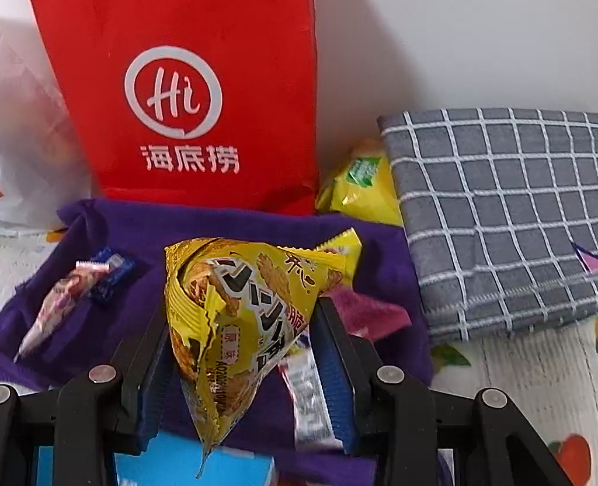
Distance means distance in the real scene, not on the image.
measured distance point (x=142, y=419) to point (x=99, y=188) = 36.8 cm
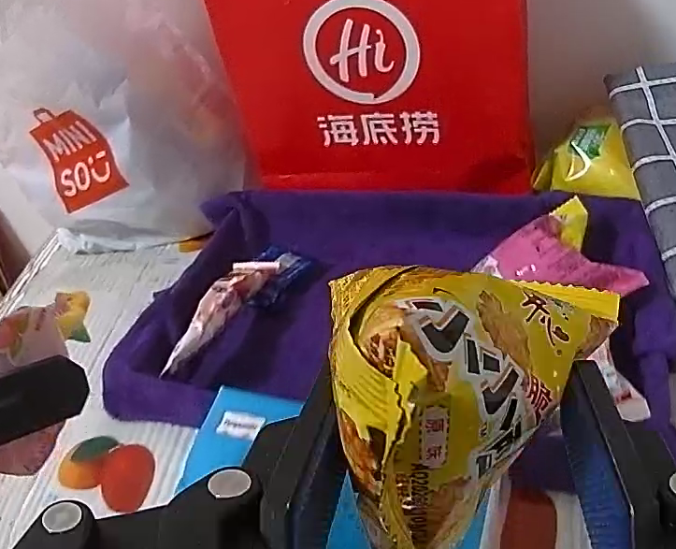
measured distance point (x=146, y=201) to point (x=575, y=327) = 43.5 cm
